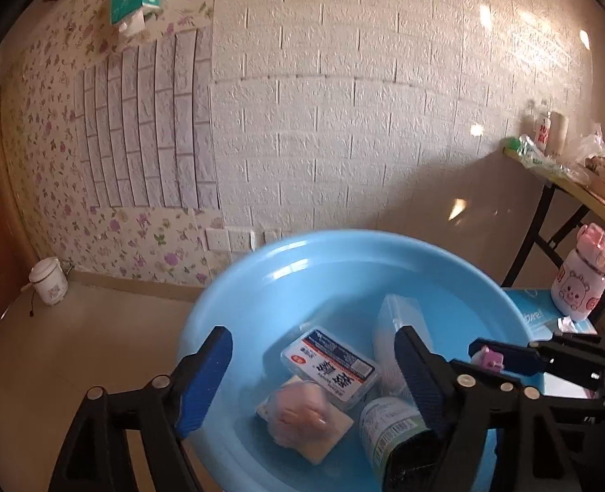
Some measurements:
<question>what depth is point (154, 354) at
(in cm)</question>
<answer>83.3 cm.</answer>
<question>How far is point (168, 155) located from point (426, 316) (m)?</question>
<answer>0.815 m.</answer>
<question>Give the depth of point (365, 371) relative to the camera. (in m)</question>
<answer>0.188 m.</answer>
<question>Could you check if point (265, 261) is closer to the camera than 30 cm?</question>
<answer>Yes.</answer>
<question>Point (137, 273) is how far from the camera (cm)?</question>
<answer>99.4 cm.</answer>
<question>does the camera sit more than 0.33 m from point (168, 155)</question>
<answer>Yes.</answer>
